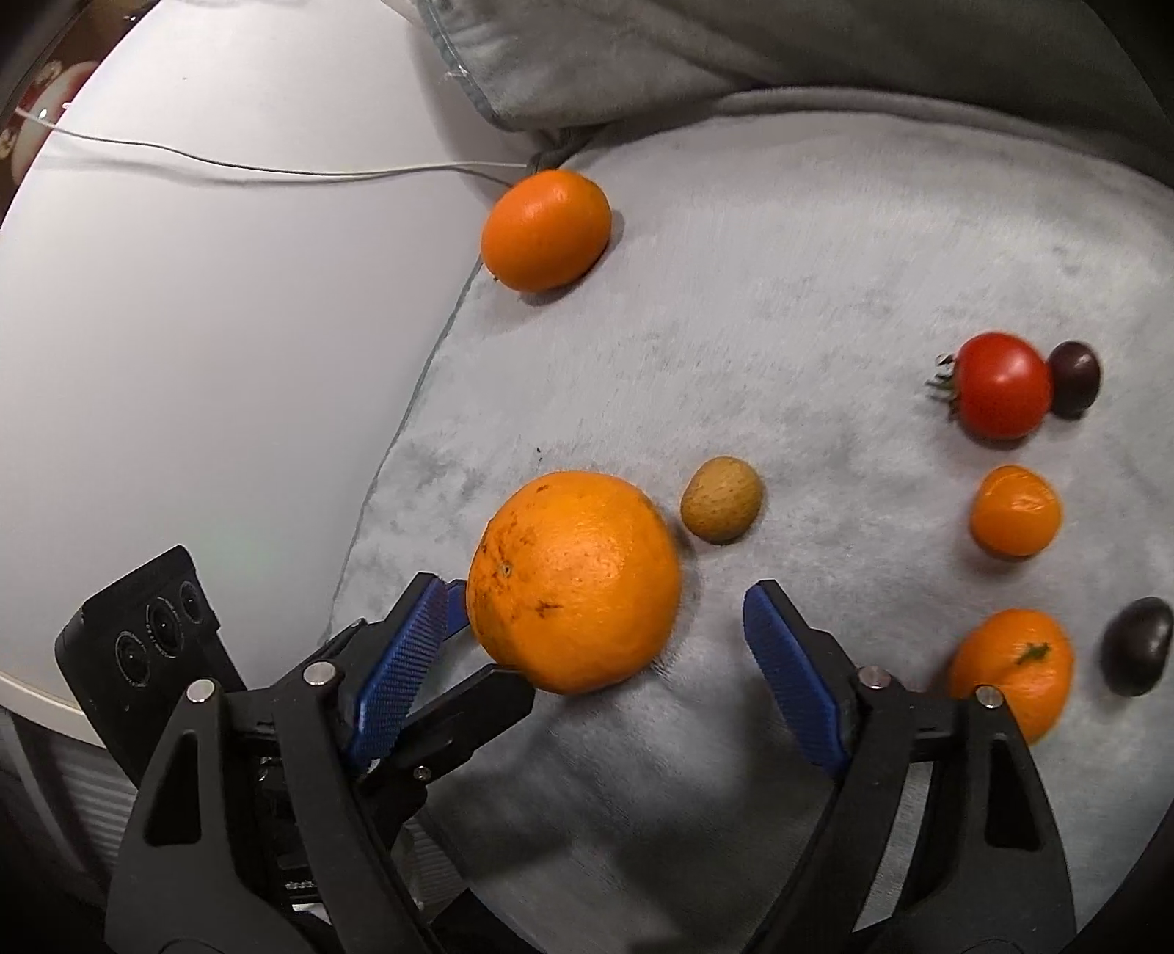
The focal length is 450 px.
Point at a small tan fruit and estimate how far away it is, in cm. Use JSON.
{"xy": [721, 507], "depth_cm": 13.1}
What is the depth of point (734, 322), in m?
0.168
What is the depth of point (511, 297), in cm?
27.3
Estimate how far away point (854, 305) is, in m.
0.138
